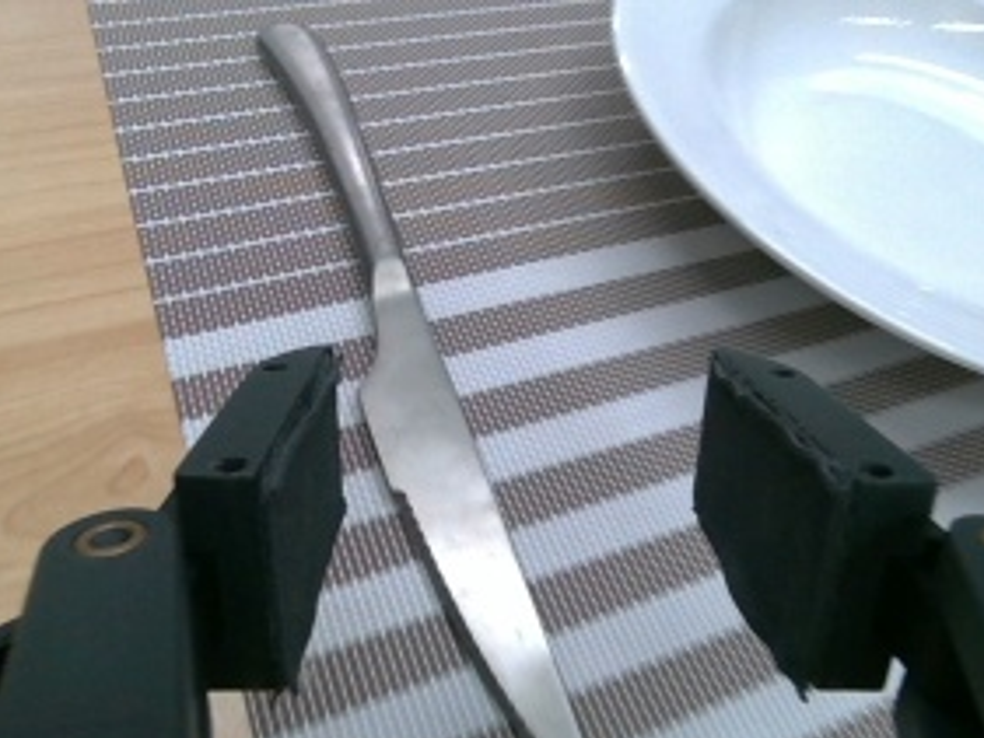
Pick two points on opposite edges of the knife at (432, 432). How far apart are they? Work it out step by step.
Physical size ≈ 1.9 cm
Edges: (380, 452), (462, 422)
Apparent size = √((462 − 380)² + (452 − 422)²) = 87 px
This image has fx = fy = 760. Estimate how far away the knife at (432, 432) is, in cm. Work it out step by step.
Depth = focal length × physical size ÷ apparent size = 760 × 1.9 ÷ 87 = 16.6 cm
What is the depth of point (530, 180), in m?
0.216
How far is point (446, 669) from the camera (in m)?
0.141
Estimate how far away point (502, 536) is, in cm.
15.3
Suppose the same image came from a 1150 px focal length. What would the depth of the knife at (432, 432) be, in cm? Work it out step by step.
Depth = focal length × physical size ÷ apparent size = 1150 × 1.9 ÷ 87 = 25.1 cm
